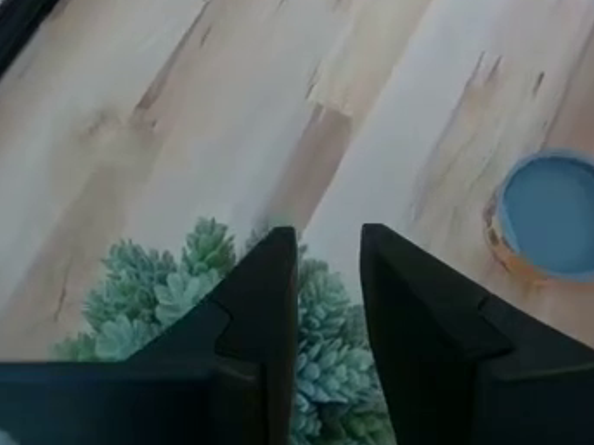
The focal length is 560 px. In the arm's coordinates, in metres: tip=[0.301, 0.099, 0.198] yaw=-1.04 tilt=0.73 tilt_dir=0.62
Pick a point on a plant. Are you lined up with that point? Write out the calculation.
Plant: at (333, 395)
Spot straight below the gripper: (326, 307)
Error right in the image ≈ 0.002 m
Error up in the image ≈ -0.029 m
Image right, in the arm's axes = (cos(yaw), sin(yaw)) = (cos(-1.04), sin(-1.04)) = (0.506, -0.862)
Image up, in the arm's axes = (-sin(yaw), cos(yaw)) = (0.862, 0.506)
Move = error right × image right + error up × image up = 0.002 × (0.506, -0.862) + (-0.029) × (0.862, 0.506) = (-0.024, -0.016) m
New position = tip + move = (0.301, 0.099) + (-0.024, -0.016) = (0.277, 0.083) m
Length of the move = √((-0.024)² + (-0.016)²) = 0.029 m
Lined up (within 0.02 m)? 0.029 ≥ 0.02, so no
